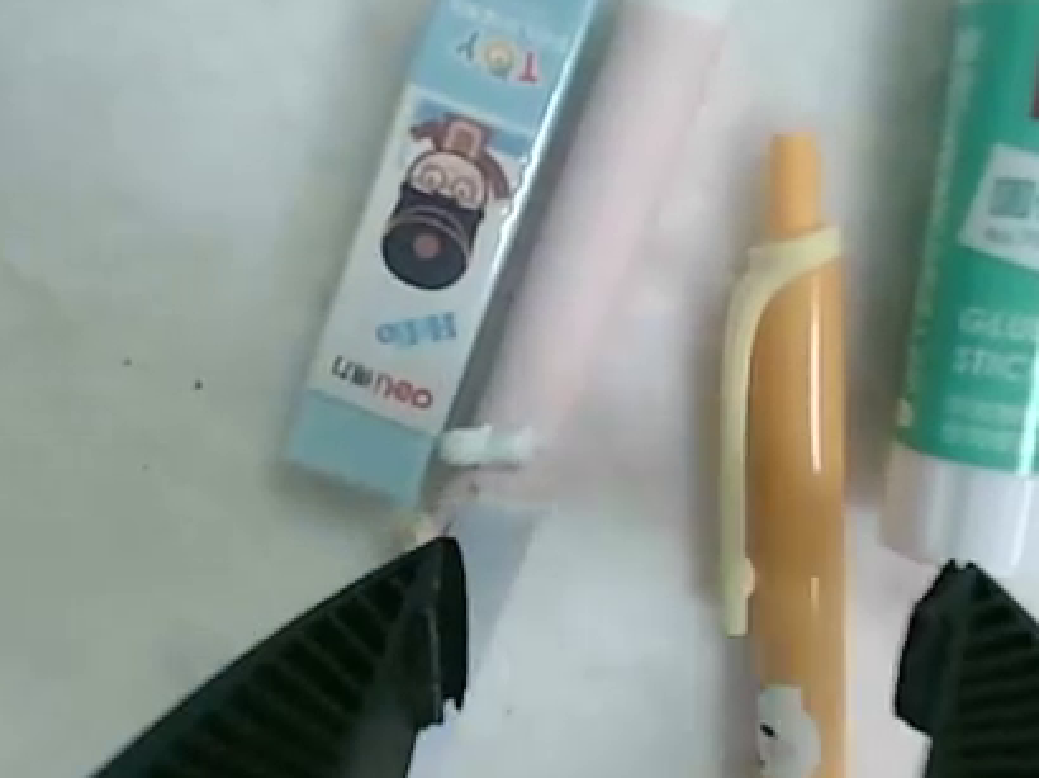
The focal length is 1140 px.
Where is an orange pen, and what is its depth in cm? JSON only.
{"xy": [784, 551], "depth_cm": 13.5}
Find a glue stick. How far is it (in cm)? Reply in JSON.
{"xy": [1025, 168], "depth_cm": 11.6}
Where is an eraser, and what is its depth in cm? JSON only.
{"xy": [444, 206], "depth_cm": 12.0}
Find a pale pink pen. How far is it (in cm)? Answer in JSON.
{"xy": [619, 168], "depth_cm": 12.5}
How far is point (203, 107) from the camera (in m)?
0.13
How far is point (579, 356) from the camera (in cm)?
13.2
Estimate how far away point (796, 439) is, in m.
0.13
